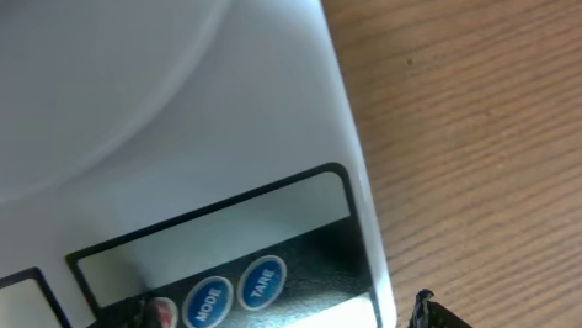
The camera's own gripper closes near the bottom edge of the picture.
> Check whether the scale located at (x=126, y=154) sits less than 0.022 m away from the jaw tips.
no
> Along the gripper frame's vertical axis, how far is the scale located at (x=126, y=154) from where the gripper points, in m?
up: 0.040
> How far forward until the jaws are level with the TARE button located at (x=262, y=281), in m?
0.009
